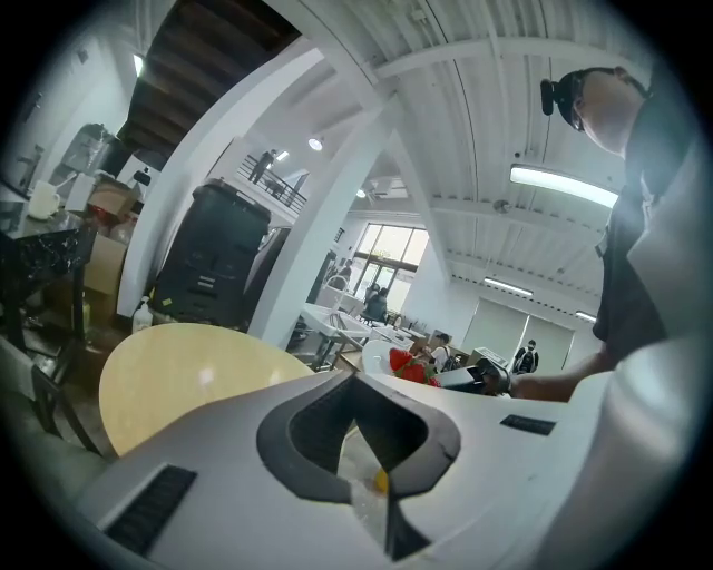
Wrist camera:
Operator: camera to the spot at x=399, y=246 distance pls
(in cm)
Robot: Somewhere near 548.8 centimeters.
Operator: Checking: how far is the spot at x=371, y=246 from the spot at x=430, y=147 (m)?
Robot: 4.414 meters or so.
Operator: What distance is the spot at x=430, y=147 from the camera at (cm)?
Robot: Depth: 150.7 centimeters.
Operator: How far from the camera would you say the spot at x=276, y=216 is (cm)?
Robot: Roughly 548.0 centimeters from the viewpoint.
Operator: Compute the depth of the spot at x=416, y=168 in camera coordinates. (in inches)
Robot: Depth: 67.2 inches.
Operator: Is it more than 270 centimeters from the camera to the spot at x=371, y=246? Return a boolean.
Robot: true
